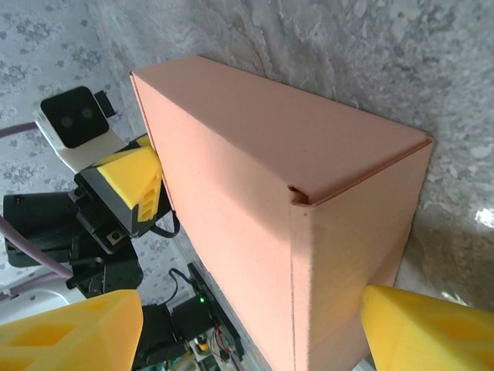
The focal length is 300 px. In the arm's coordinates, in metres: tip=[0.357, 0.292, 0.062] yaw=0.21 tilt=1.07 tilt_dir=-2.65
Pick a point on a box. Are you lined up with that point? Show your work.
Box: at (254, 192)
Spot straight below the gripper: (269, 290)
Error right in the image ≈ -0.008 m
Error up in the image ≈ 0.035 m
Image right, in the arm's axes = (cos(yaw), sin(yaw)) = (cos(0.21), sin(0.21)) = (0.978, 0.208)
Image up, in the arm's axes = (-sin(yaw), cos(yaw)) = (-0.208, 0.978)
Move = error right · image right + error up · image up = -0.008 · (0.978, 0.208) + 0.035 · (-0.208, 0.978) = (-0.015, 0.033) m
New position = tip + move = (0.357, 0.292) + (-0.015, 0.033) = (0.342, 0.325) m
Distance to move = √((-0.015)² + 0.033²) = 0.036 m
Lined up (within 0.02 m)? 0.036 ≥ 0.02, so no
